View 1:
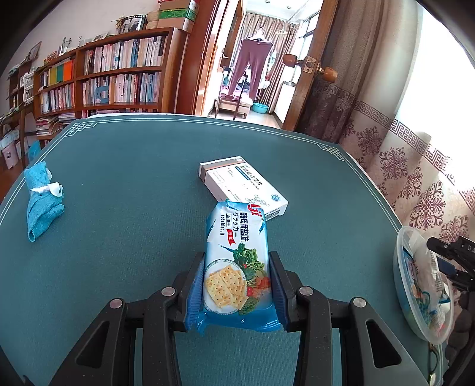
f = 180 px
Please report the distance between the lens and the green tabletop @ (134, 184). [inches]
7.8
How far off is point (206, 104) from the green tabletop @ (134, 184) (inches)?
105.1
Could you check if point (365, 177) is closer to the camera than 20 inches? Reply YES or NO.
YES.
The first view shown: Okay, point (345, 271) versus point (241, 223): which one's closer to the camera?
point (241, 223)
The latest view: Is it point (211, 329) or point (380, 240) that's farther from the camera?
point (380, 240)
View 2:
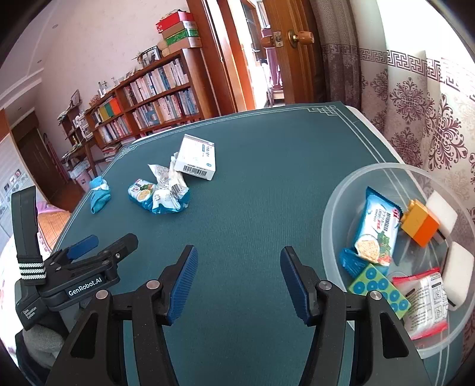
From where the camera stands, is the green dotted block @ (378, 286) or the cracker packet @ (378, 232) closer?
green dotted block
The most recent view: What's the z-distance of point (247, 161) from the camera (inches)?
11.9
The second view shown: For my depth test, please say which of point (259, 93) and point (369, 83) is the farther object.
point (259, 93)
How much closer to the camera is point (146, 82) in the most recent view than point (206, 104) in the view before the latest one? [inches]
48.9
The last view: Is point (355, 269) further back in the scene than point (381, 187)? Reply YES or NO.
NO.
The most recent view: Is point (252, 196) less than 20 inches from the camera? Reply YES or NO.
YES.
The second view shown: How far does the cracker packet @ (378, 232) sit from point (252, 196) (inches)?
6.4
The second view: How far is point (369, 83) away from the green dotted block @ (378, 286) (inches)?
28.2
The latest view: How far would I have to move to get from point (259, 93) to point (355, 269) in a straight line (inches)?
116.3
